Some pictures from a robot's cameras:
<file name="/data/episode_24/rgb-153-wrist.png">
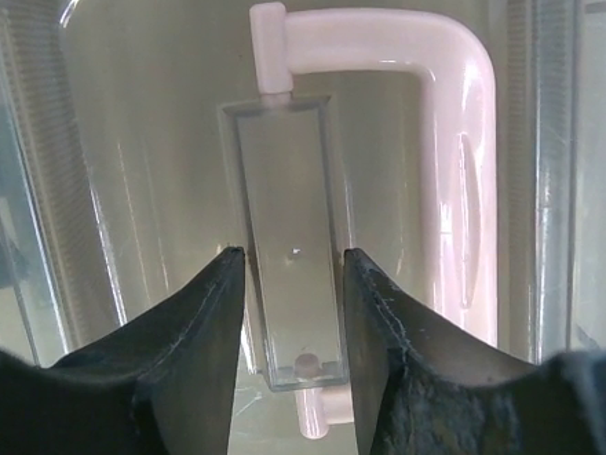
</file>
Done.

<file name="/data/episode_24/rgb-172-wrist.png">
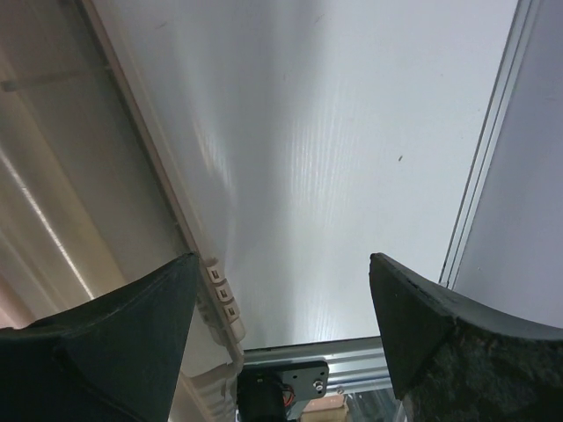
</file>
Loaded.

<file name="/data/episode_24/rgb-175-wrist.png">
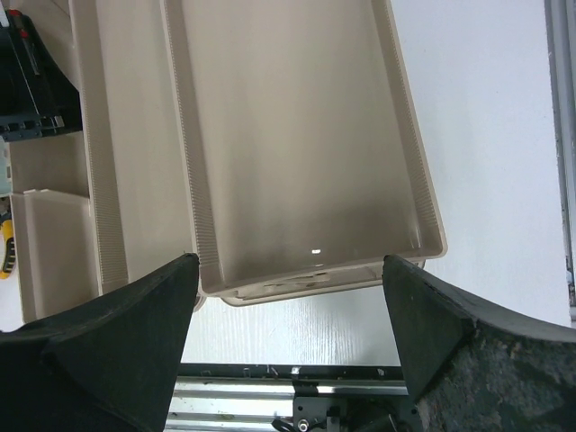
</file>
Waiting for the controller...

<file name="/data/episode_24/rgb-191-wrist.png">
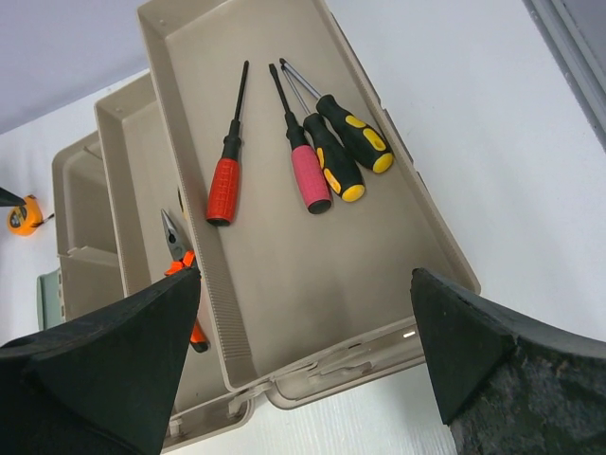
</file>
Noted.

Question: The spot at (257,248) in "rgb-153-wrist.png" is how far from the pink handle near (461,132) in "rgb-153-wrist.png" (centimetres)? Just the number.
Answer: 6.7

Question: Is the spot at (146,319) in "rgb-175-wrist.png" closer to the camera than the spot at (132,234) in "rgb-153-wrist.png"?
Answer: yes

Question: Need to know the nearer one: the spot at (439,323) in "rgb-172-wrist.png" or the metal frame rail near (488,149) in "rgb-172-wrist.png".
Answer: spot at (439,323) in "rgb-172-wrist.png"

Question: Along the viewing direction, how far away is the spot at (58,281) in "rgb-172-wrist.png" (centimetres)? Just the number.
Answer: 15.9

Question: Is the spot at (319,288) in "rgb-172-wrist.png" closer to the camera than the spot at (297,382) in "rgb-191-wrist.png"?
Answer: no

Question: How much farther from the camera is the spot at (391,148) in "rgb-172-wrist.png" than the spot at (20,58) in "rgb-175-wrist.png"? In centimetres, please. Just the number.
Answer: 8.4

